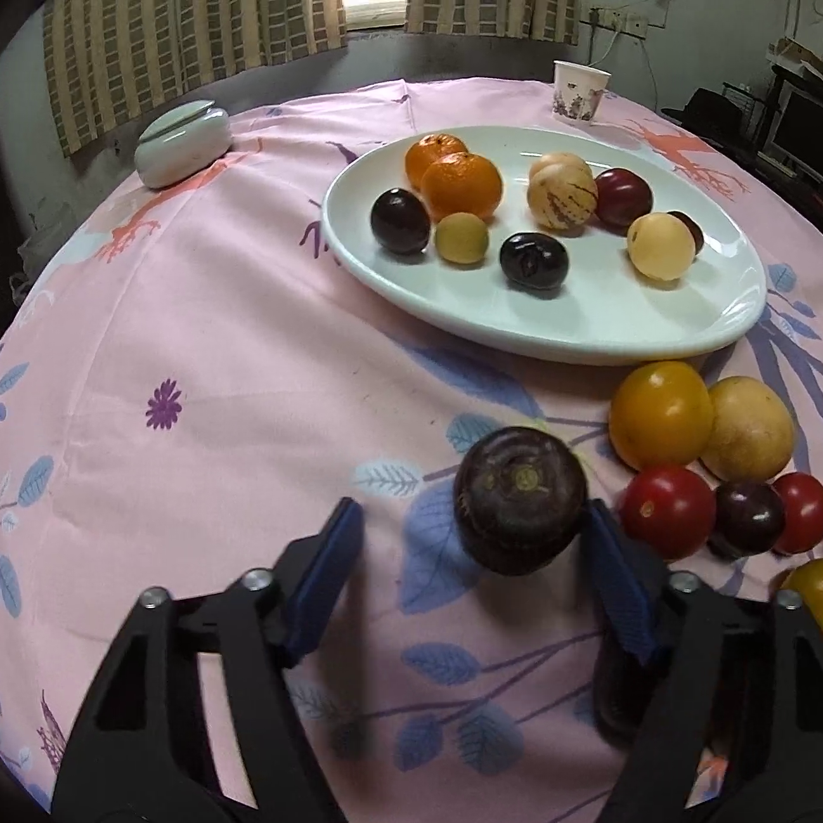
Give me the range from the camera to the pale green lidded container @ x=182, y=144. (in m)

That's 0.282 m.

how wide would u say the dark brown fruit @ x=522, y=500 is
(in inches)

1.5 in or so.

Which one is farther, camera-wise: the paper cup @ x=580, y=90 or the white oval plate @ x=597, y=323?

The paper cup is deeper.

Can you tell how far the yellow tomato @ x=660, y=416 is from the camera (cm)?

Depth: 11.4 cm.

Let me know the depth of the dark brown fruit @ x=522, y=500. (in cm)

Maybe 10.4 cm.

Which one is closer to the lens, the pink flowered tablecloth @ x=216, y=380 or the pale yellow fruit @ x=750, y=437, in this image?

The nearer one is the pale yellow fruit.

